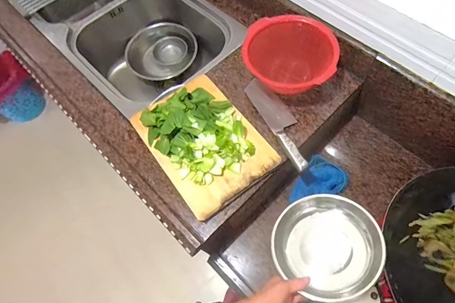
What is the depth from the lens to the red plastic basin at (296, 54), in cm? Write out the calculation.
Edge pixels: (241, 53), (340, 53)
Physical span parallel to the image plane ≈ 24.2 cm
Span in the image = 340 - 241 = 99 px
Focal length ≈ 290 px
Depth = focal length * physical span / span in the image = 290 * 24.2 / 99 = 70.9 cm
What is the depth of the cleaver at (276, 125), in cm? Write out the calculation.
Edge pixels: (251, 79), (308, 164)
Physical span parallel to the image plane ≈ 23.9 cm
Span in the image = sqrt((308 - 251)^2 + (164 - 79)^2) = 102 px
Depth = focal length * physical span / span in the image = 290 * 23.9 / 102 = 68.0 cm
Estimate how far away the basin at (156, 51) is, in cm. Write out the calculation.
Edge pixels: (124, 51), (197, 51)
Physical span parallel to the image plane ≈ 24.5 cm
Span in the image = 197 - 124 = 73 px
Depth = focal length * physical span / span in the image = 290 * 24.5 / 73 = 97.3 cm
